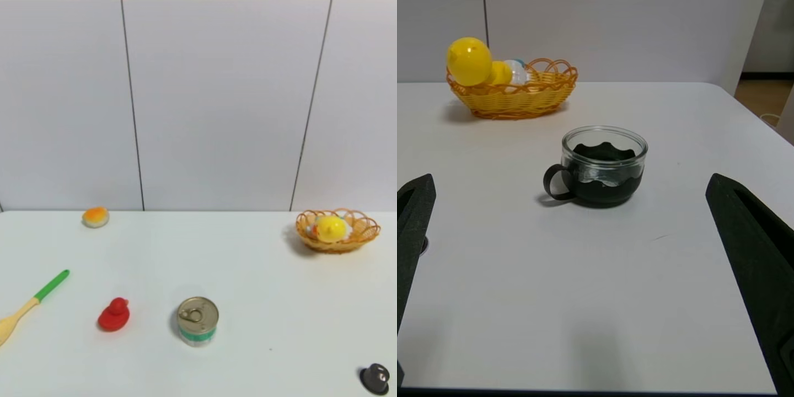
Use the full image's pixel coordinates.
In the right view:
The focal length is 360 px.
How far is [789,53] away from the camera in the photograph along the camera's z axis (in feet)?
9.931

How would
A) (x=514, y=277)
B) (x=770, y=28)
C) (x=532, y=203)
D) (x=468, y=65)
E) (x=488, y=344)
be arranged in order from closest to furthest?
(x=488, y=344)
(x=514, y=277)
(x=532, y=203)
(x=468, y=65)
(x=770, y=28)

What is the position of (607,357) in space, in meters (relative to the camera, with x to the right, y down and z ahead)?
(0.006, 0.094, 0.215)

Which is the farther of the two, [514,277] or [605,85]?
[605,85]

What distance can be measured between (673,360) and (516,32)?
0.540 meters

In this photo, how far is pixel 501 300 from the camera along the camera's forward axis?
0.238 metres

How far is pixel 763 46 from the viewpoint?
2.974m

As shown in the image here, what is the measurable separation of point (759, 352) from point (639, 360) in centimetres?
7.2

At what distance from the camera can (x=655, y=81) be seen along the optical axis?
2.120 feet

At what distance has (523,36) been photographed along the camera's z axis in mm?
578

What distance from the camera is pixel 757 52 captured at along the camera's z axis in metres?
2.999

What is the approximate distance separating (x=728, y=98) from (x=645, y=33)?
16.7cm

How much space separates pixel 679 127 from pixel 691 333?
32.5 centimetres

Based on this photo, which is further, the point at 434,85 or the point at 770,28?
the point at 770,28

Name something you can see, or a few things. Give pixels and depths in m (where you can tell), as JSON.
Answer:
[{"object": "glass cup", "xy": [603, 166]}, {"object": "basket", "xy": [514, 102], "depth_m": 0.467}]

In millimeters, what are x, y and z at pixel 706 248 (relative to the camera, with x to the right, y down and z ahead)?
(87, 40, 303)

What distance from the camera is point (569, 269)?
0.884 ft

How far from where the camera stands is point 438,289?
9.45 inches
